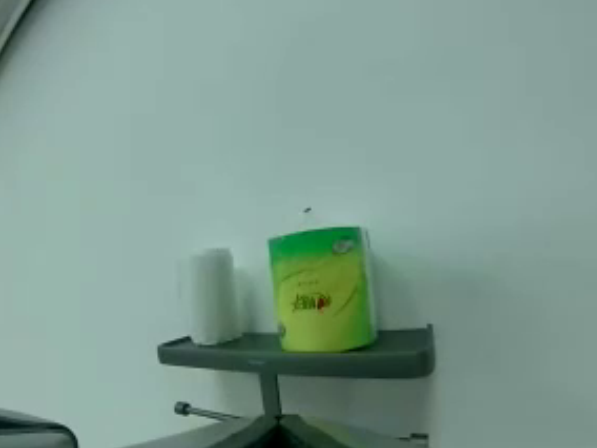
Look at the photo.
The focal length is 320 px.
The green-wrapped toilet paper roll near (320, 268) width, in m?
0.082
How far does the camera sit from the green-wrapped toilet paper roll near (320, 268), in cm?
25.4
